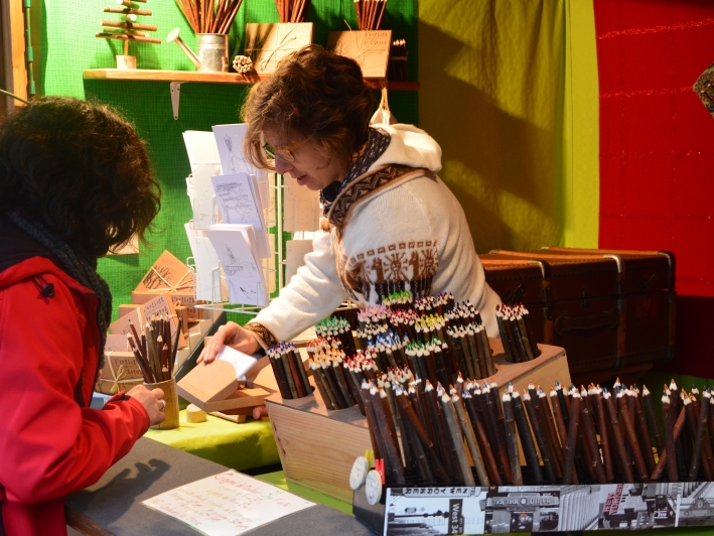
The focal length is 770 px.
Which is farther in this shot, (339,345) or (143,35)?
(143,35)

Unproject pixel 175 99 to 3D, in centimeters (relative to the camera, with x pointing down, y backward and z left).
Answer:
(-73, -332, 78)

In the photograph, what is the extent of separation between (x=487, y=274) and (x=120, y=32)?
175cm

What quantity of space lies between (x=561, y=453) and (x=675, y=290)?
8.73ft

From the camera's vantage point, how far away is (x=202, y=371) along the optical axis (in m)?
2.20

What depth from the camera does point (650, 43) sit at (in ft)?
12.1

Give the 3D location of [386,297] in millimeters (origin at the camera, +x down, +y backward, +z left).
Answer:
(76, -1956, -74)

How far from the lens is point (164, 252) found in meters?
3.30

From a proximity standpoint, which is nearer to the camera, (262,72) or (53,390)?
(53,390)

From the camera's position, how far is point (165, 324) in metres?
2.02

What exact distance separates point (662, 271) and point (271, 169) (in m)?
2.05

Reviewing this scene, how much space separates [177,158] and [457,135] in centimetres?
153

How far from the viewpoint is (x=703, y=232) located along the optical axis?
356cm

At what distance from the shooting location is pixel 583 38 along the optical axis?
13.3 ft

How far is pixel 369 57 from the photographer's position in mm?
3464

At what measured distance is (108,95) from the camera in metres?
3.20

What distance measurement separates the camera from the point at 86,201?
51.6 inches

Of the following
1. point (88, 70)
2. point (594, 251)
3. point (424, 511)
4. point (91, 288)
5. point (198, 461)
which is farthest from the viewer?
point (594, 251)

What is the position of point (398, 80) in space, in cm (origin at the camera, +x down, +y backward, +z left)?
(-90, -368, -20)

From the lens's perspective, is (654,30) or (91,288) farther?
(654,30)

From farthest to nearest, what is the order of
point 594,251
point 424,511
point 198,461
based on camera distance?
point 594,251
point 198,461
point 424,511

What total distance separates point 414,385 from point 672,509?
439 millimetres

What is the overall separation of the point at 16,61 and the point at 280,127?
5.07 feet
